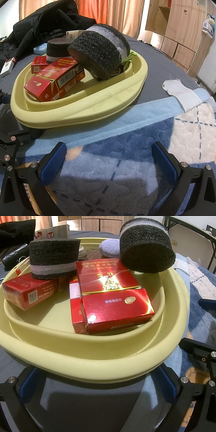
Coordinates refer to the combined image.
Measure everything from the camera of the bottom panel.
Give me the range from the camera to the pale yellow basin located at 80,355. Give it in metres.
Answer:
0.091 m.
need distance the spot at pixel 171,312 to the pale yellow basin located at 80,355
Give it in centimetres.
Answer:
9.9 cm.
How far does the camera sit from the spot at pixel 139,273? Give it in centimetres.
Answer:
15.6 cm.
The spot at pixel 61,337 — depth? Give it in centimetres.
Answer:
8.5 cm.
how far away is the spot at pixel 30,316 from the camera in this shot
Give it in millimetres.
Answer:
122 mm.
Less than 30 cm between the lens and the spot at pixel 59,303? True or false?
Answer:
True.
